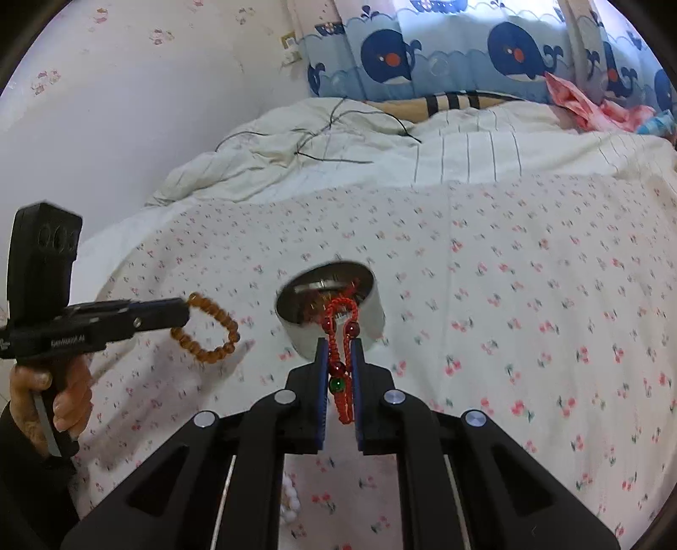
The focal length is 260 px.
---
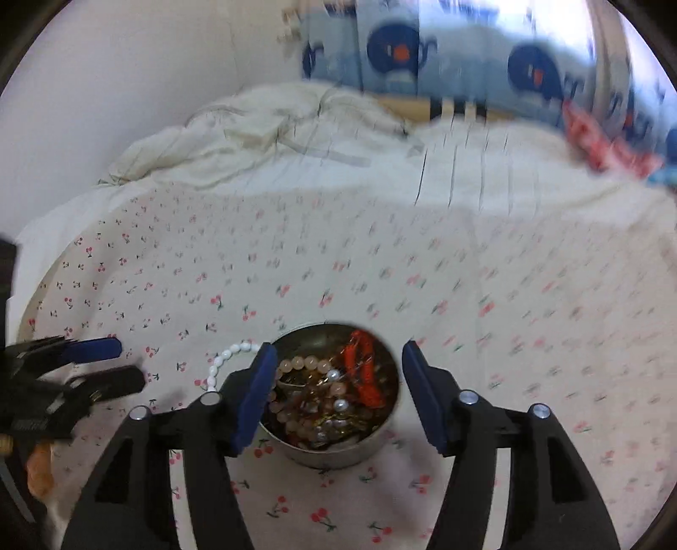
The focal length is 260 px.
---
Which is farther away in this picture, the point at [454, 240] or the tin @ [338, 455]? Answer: point at [454, 240]
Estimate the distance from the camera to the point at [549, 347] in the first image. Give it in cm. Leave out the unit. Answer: 15.1
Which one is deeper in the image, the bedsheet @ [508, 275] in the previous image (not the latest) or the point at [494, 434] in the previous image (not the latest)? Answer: bedsheet @ [508, 275] in the previous image (not the latest)
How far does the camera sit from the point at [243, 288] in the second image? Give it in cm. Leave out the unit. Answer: 26.2
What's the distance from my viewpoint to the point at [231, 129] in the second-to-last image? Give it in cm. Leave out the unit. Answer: 84.8
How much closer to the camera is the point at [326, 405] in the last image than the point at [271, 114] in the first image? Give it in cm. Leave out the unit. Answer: 62.7
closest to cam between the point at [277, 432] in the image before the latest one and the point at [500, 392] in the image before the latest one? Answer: point at [277, 432] in the image before the latest one
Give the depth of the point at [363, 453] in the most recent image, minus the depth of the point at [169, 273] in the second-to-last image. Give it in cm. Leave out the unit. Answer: -31.0
